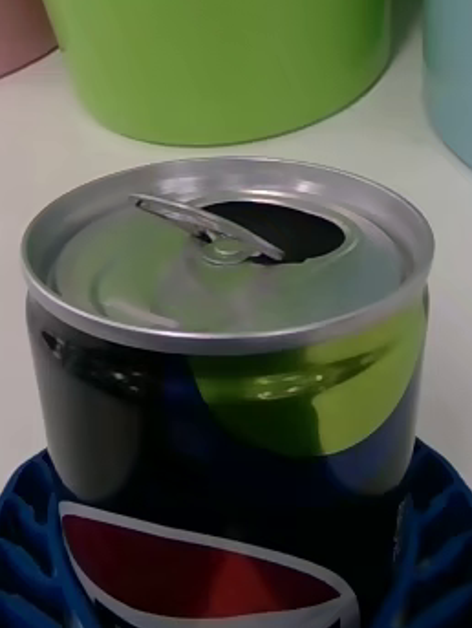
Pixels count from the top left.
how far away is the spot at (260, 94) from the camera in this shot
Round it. roughly 10 in
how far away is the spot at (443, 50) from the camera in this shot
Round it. roughly 9 in
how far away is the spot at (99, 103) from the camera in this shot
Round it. roughly 11 in
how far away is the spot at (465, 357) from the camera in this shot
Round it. roughly 8 in
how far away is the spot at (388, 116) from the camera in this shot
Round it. roughly 11 in
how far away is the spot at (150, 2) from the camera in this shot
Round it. roughly 9 in
